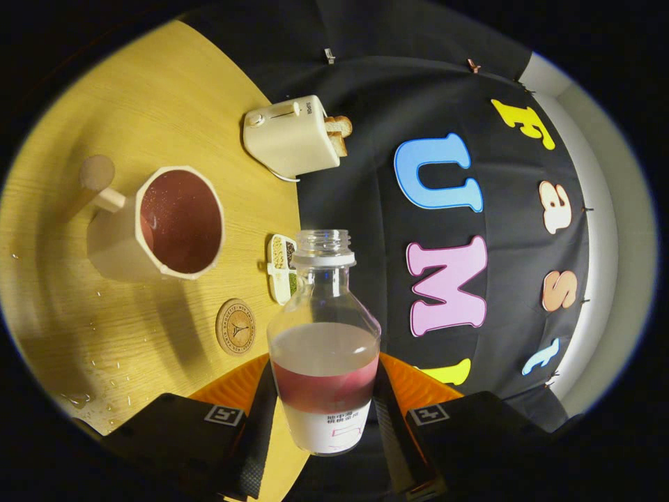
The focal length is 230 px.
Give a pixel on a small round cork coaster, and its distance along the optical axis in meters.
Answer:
(235,326), 0.275 meters

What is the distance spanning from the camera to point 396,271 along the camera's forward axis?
0.723 meters

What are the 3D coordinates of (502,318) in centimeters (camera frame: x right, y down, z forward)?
(64.3, 28.5, 66.3)

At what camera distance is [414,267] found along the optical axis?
2.338ft

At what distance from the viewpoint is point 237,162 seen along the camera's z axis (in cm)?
37.9

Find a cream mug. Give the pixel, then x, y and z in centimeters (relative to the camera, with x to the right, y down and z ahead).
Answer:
[166, 224], at (-13.6, -2.7, 14.9)

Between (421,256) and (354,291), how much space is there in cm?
25.9

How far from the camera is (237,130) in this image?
375 mm

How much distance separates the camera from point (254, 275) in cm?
36.7

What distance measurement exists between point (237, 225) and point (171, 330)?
0.233 m

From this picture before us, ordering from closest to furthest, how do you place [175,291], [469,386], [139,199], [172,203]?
[139,199]
[172,203]
[175,291]
[469,386]

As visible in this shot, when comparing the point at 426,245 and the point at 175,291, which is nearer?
the point at 175,291

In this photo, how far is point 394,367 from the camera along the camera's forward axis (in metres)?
0.114

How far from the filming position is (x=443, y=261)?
2.289 feet

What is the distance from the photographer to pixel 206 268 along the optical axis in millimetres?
124

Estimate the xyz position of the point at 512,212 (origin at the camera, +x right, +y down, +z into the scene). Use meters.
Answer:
(0.668, -0.175, 0.654)

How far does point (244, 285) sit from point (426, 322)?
0.629 metres

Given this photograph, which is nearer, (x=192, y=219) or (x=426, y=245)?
(x=192, y=219)

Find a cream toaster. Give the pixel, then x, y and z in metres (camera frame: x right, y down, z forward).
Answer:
[293, 135], at (-0.075, -0.248, 0.372)

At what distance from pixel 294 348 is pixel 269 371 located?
0.121 feet

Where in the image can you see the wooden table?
(107, 328)
